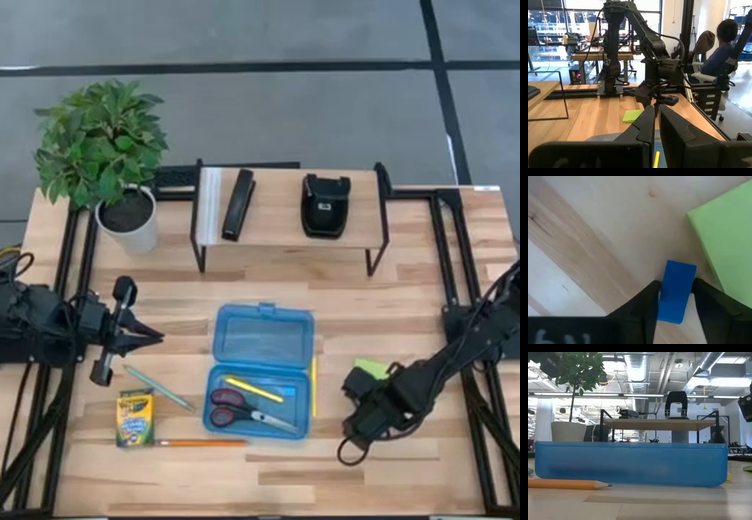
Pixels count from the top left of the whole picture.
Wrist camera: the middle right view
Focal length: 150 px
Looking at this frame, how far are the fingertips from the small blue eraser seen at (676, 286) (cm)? About 1.6 centimeters
